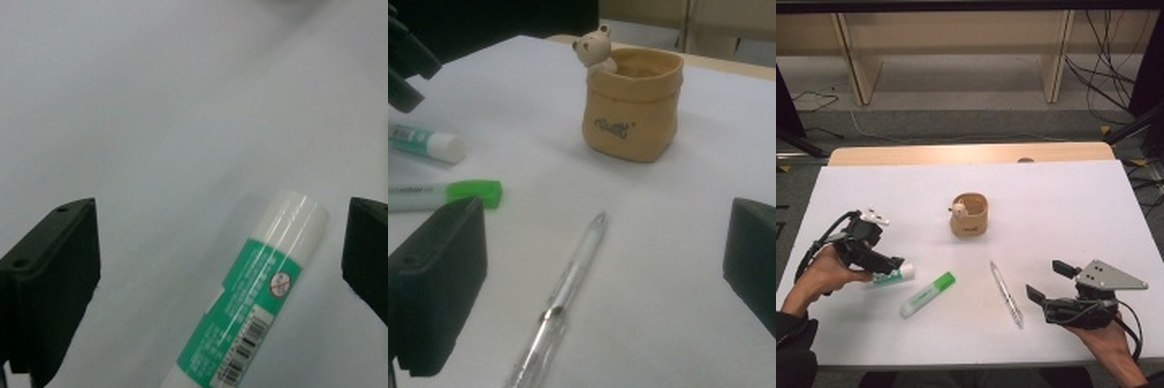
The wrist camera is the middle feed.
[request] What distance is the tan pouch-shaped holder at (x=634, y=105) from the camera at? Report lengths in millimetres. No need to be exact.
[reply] I'd say 276mm.
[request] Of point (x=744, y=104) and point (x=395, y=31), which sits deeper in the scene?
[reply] Farther: point (x=744, y=104)
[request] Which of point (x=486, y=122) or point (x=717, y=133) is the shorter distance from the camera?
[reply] Going with point (x=717, y=133).
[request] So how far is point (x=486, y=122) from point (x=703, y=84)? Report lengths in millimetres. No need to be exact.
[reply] Roughly 262mm.
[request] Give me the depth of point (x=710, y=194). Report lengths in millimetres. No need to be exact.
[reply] About 272mm from the camera.
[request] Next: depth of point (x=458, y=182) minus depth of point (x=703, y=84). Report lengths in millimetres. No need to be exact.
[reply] Roughly -140mm.
